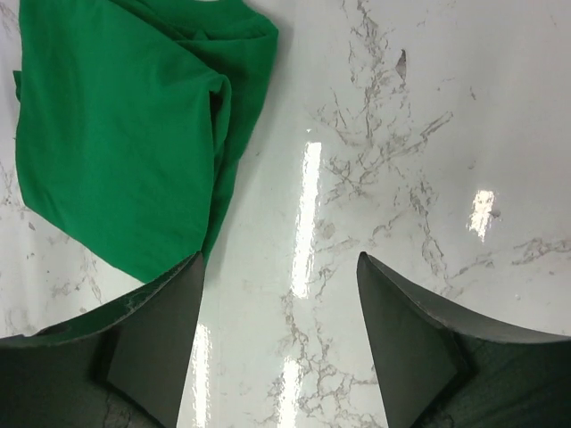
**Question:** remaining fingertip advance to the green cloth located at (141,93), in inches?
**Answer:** 4.2 in.

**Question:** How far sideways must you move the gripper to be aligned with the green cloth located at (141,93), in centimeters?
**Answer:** Left 8.1 cm.

